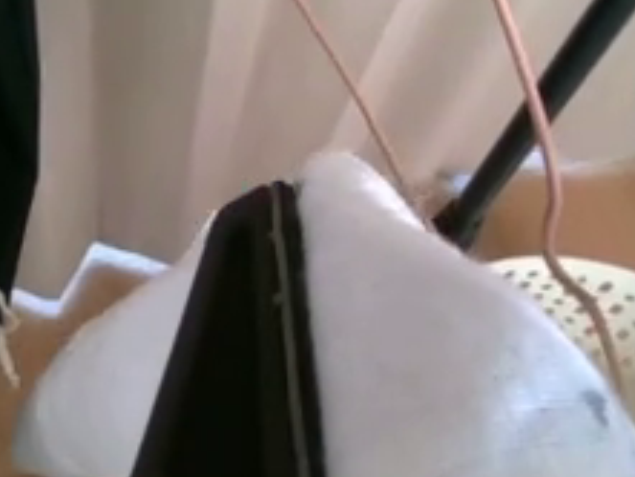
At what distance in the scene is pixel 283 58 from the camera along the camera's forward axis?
117.4 cm

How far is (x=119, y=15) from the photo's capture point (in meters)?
0.998

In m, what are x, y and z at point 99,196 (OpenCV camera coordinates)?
(-0.310, -0.060, 1.318)

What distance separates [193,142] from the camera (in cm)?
116.4

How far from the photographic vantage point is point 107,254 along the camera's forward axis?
1467mm

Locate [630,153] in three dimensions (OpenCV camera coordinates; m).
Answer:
(0.555, -0.151, 1.737)

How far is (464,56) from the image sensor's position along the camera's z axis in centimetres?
126.7

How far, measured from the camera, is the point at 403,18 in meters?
1.128

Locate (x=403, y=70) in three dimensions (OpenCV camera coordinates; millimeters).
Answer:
(111, -220, 1252)

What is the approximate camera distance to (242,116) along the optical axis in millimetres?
1266

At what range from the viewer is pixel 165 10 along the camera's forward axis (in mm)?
976

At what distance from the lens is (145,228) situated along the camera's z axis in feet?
4.502
